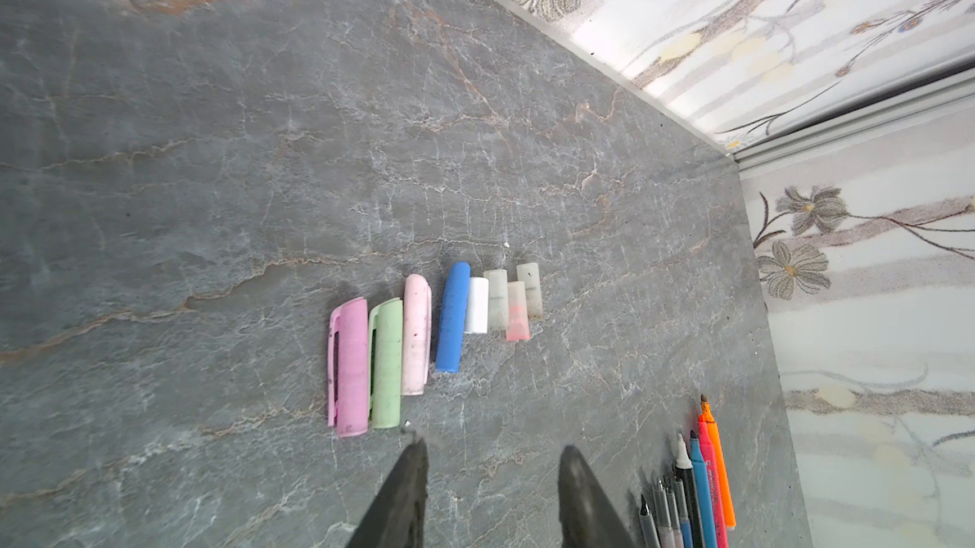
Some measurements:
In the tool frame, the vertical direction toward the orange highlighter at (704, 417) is down.
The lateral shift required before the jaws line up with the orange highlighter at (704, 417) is 22.4 cm to the right.
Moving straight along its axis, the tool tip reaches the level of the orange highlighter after 21.5 cm.
